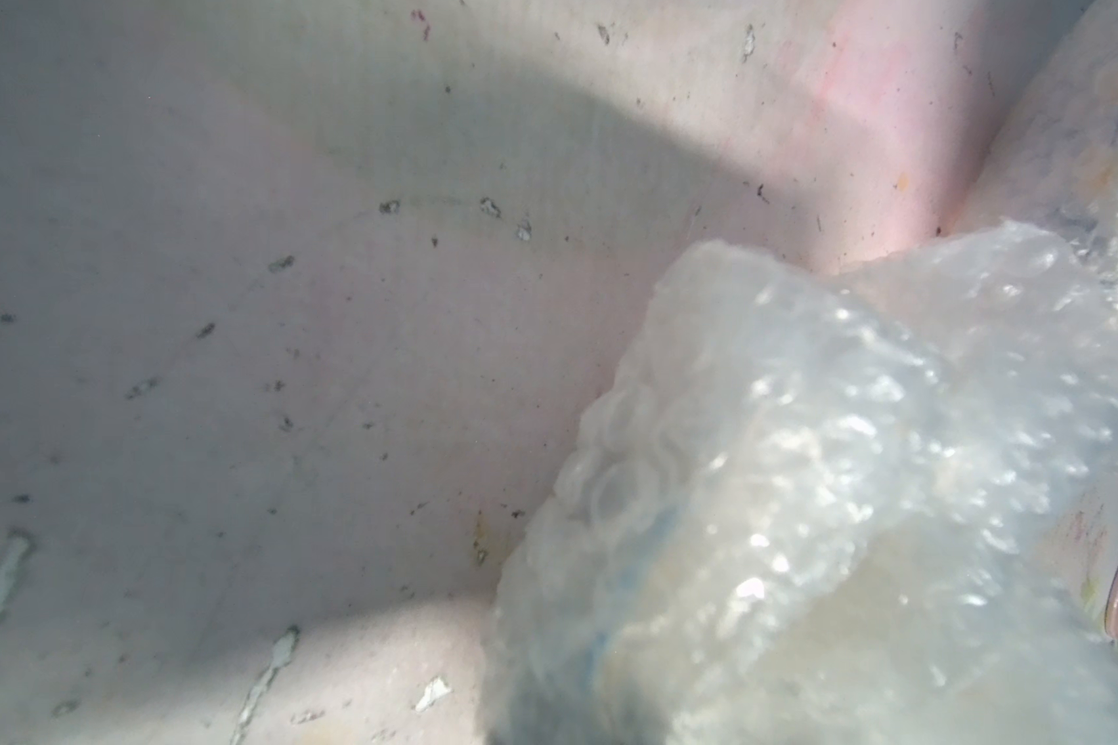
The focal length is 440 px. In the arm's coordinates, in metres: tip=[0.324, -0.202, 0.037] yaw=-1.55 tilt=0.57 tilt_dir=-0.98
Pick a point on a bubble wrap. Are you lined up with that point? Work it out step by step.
Bubble wrap: at (1099, 163)
Going straight down, the gripper lands at: (528, 563)
Gap right in the image ~ 0.179 m
Gap up in the image ~ 0.104 m
Image right, in the arm's axes = (cos(yaw), sin(yaw)) = (cos(-1.55), sin(-1.55)) = (0.021, -1.000)
Image up, in the arm's axes = (-sin(yaw), cos(yaw)) = (1.000, 0.021)
Move = gap right * image right + gap up * image up = 0.179 * (0.021, -1.000) + 0.104 * (1.000, 0.021) = (0.108, -0.177) m
Goal = tip + move = (0.324, -0.202) + (0.108, -0.177) = (0.432, -0.379) m
Distance to move = sqrt(0.108**2 + (-0.177)**2) = 0.207 m
Lined up (within 0.02 m)? 0.207 >= 0.02, so no
